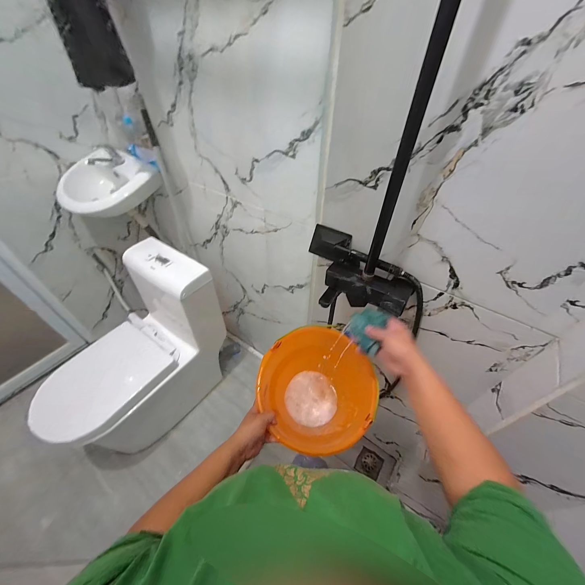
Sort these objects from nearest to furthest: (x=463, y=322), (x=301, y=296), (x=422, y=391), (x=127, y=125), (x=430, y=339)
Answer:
(x=422, y=391) < (x=463, y=322) < (x=430, y=339) < (x=301, y=296) < (x=127, y=125)

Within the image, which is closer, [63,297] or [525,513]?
[525,513]

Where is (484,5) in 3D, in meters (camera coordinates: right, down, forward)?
(0.244, -0.364, 0.325)

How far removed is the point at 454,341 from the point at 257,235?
0.699m

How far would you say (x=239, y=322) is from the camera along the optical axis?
4.937 ft

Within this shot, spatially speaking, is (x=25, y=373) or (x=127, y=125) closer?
(x=127, y=125)

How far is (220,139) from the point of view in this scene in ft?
2.562

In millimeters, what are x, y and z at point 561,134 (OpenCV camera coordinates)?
(366, -215, 347)

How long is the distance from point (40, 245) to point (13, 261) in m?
0.115

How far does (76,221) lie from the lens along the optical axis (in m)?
1.247

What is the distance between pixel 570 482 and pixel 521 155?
0.658 meters

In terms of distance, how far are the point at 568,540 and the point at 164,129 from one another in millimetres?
1518

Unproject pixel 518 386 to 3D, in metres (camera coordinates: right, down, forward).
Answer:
(0.500, 0.208, 0.566)

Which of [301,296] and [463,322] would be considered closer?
[463,322]

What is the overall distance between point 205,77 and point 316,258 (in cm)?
57.0

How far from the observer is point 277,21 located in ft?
1.684

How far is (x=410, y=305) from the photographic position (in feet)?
2.152

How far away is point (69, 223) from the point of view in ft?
4.041

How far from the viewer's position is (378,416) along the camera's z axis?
124.1 centimetres

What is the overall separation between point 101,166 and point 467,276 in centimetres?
143.5

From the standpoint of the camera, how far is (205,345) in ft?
3.894

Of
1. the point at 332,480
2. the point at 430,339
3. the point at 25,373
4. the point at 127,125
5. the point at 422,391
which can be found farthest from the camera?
the point at 25,373

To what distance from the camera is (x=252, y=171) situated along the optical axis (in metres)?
0.778
